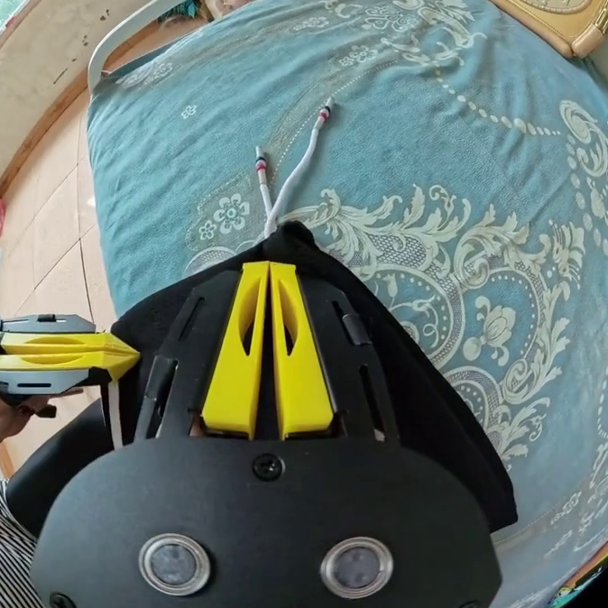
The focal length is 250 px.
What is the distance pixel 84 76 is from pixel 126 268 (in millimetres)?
3041

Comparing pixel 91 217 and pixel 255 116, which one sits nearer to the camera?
pixel 255 116

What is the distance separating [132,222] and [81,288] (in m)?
1.31

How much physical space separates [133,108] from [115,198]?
19.6cm

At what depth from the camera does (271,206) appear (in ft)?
0.85

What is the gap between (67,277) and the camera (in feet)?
3.73

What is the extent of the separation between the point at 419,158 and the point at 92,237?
162.8 centimetres

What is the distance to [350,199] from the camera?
25.1 cm

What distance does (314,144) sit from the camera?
10.11 inches

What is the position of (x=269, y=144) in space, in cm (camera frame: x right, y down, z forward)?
(-3.8, -19.2, 26.6)

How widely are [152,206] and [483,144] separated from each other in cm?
43.7

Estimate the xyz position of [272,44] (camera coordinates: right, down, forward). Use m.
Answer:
(-0.035, -0.417, 0.271)

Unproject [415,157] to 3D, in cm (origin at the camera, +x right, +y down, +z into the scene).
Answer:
(13.0, -15.7, 24.0)

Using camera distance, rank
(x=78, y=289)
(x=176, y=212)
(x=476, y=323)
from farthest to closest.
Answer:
1. (x=78, y=289)
2. (x=176, y=212)
3. (x=476, y=323)

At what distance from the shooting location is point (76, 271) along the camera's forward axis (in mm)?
1120

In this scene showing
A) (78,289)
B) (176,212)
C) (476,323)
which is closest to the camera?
(476,323)

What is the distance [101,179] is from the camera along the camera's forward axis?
1.033ft

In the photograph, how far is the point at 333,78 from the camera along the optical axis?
0.26 metres

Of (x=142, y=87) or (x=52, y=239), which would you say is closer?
(x=142, y=87)

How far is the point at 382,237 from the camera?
9.64 inches

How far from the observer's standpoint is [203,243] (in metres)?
0.28

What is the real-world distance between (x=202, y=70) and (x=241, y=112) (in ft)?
0.52
